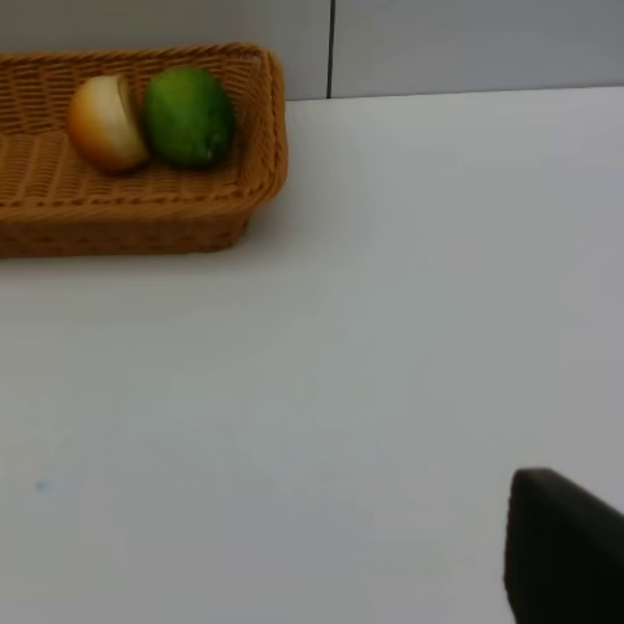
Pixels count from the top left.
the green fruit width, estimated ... 6.4 cm
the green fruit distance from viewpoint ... 54.6 cm
